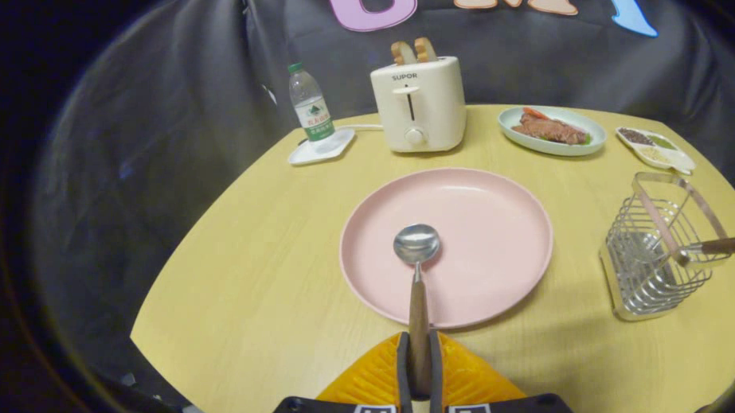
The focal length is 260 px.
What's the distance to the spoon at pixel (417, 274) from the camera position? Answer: approximately 0.204 m
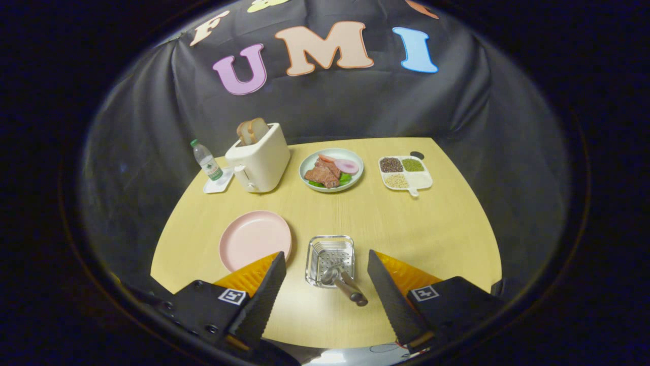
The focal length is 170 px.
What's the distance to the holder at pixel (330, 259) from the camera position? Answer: approximately 0.308 m
